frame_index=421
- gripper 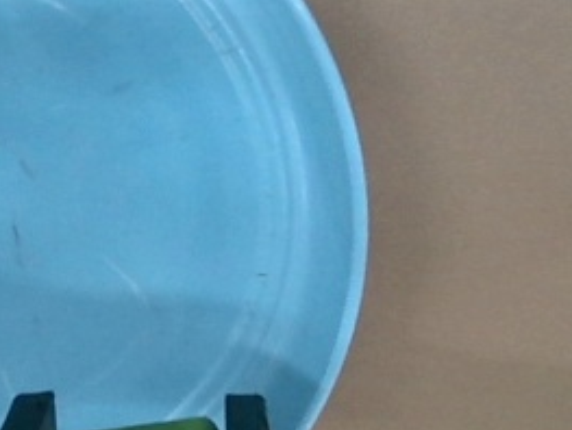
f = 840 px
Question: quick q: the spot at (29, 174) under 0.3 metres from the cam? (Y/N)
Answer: Y

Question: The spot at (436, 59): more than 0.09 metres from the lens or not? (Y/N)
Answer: Y

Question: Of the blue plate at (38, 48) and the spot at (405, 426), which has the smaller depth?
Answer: the blue plate at (38, 48)

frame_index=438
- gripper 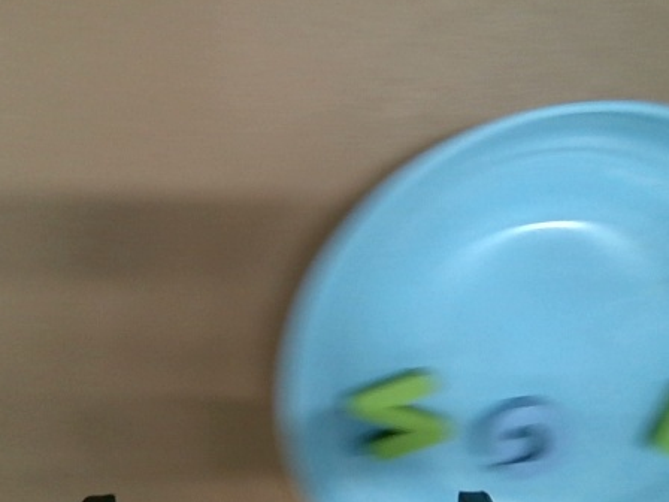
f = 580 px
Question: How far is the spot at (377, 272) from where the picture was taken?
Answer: 0.203 metres

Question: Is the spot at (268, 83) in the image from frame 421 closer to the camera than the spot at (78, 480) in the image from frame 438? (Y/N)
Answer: Y

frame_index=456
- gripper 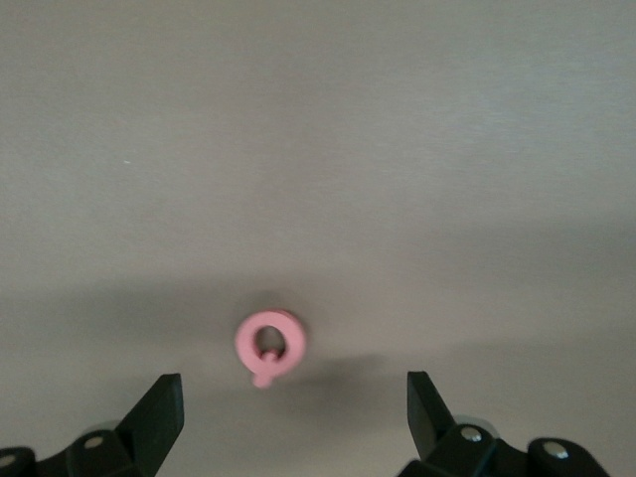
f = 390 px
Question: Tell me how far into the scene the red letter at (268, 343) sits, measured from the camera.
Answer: 0.197 metres

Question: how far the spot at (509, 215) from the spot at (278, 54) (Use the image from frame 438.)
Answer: 0.097 metres

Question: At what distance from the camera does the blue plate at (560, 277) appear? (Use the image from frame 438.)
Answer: 0.211 metres

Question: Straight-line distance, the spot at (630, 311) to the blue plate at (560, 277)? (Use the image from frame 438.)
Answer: 0.031 metres

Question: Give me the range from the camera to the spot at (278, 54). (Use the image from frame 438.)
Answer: 0.199 metres

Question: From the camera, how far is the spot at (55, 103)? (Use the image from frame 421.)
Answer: 0.191 metres

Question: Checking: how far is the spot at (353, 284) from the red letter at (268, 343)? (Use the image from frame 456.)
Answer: 0.053 metres

